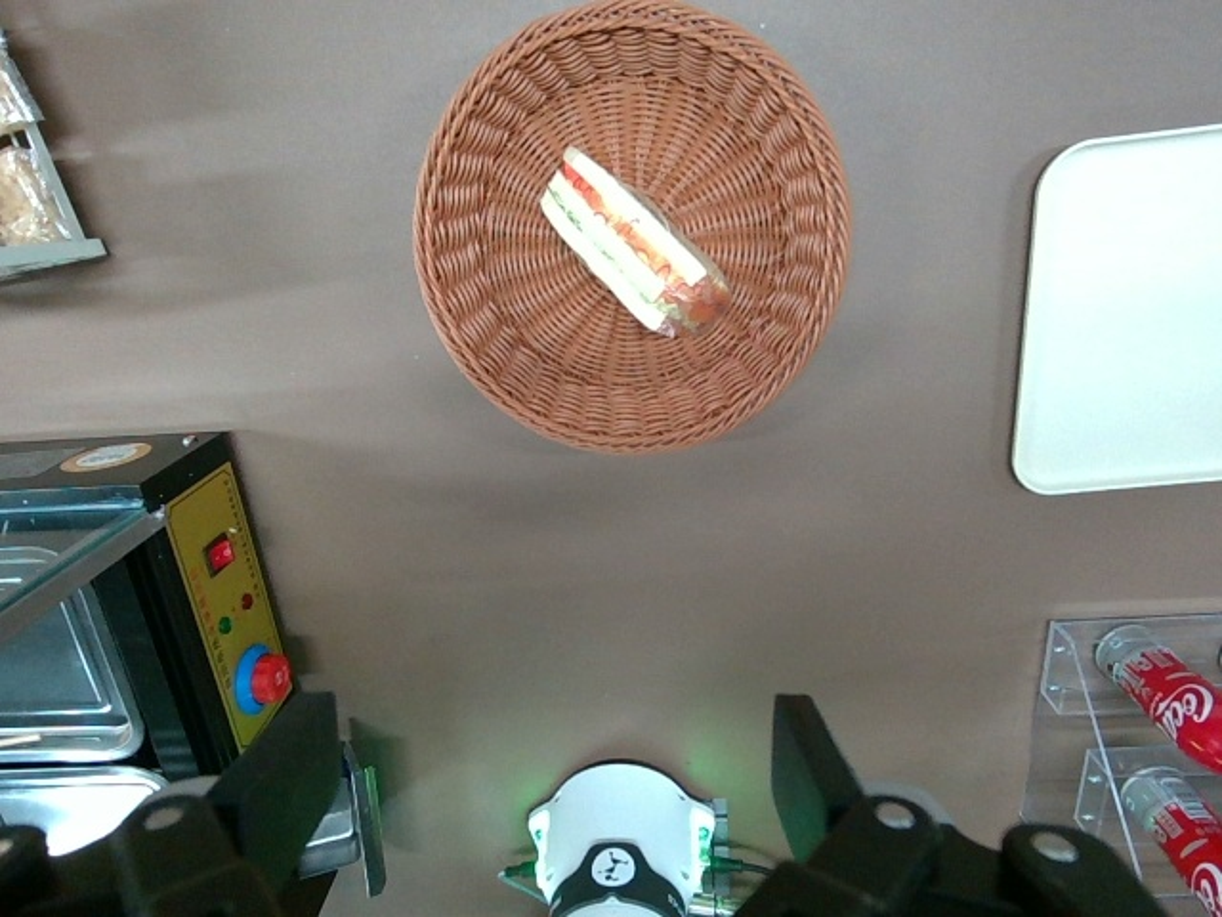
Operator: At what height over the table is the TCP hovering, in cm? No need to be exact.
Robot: Around 44 cm
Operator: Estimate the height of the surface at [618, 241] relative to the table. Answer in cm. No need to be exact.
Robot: Around 9 cm
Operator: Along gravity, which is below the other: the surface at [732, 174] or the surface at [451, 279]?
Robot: The surface at [732, 174]
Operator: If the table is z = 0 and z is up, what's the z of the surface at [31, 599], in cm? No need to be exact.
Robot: Around 24 cm
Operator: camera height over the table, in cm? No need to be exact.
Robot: Around 57 cm
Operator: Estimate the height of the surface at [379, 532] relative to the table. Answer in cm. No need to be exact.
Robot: Around 0 cm
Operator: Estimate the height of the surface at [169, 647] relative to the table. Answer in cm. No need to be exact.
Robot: Around 13 cm
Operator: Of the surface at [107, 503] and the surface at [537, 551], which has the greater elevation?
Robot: The surface at [107, 503]
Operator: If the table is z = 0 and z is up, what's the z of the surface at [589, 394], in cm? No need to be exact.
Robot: Around 2 cm
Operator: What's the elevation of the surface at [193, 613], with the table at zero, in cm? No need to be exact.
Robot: Around 11 cm
